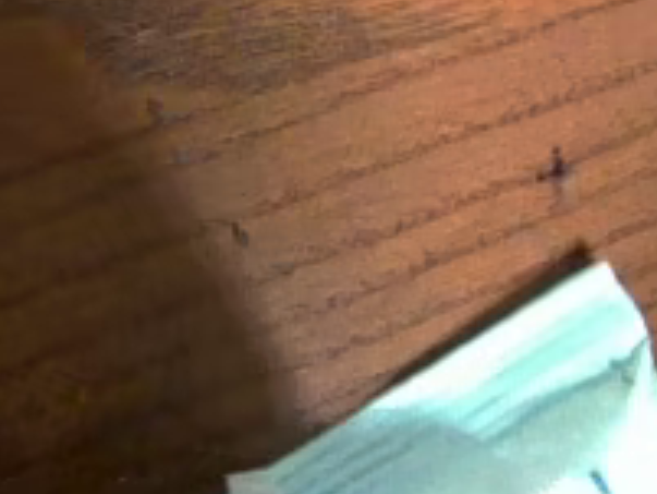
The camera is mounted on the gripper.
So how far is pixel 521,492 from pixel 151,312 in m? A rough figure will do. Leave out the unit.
0.04

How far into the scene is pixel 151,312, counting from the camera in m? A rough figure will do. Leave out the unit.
0.10

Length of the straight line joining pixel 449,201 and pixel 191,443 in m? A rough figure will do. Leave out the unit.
0.04

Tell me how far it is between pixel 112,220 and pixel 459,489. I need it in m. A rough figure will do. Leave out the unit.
0.04

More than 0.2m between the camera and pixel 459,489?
No

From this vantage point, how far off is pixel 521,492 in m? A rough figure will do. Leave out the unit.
0.11

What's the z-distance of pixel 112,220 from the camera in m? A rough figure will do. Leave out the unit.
0.09

